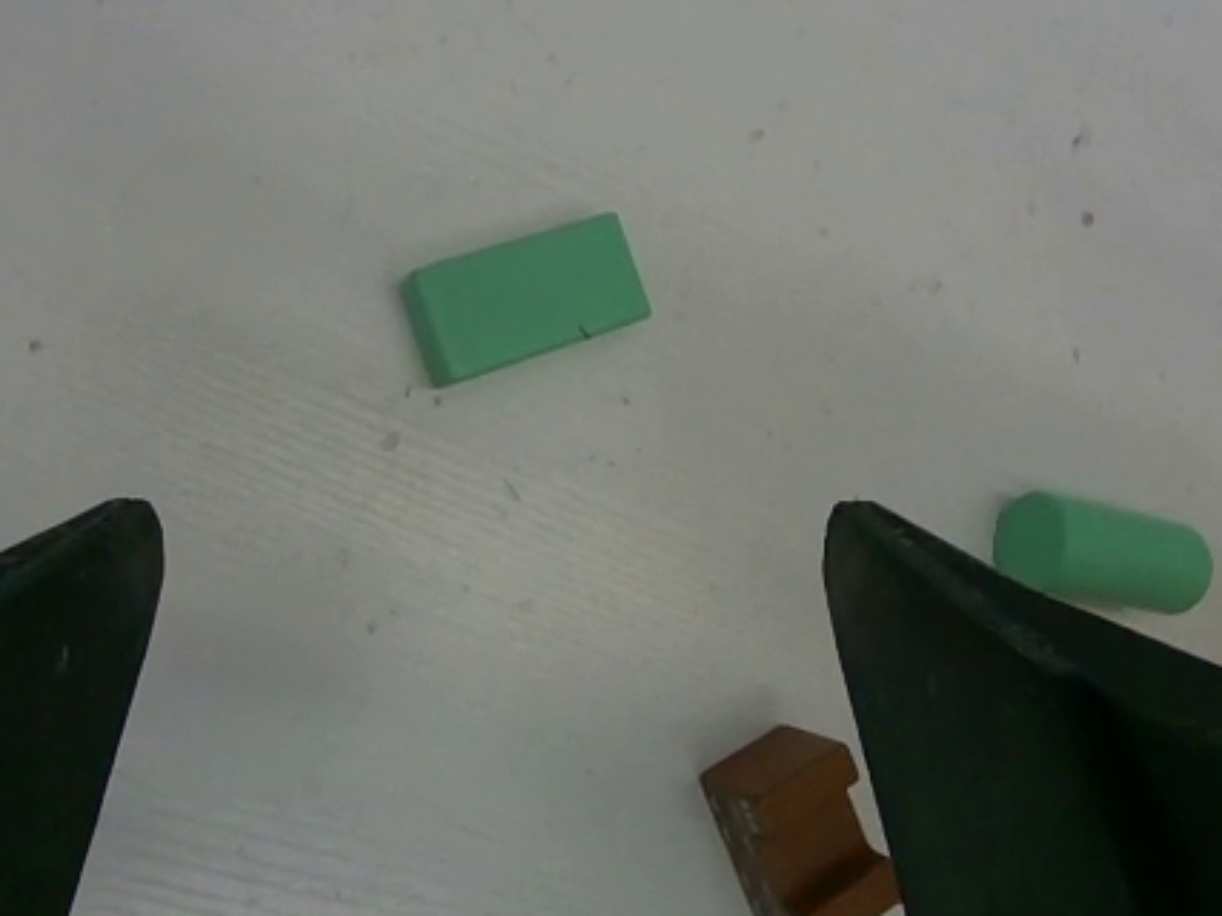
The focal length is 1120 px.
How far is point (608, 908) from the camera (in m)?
0.289
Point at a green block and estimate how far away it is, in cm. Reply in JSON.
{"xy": [528, 299], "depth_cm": 28.2}
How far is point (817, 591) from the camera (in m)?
0.321
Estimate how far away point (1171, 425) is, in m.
0.380
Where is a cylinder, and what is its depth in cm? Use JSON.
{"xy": [1103, 556], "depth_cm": 32.6}
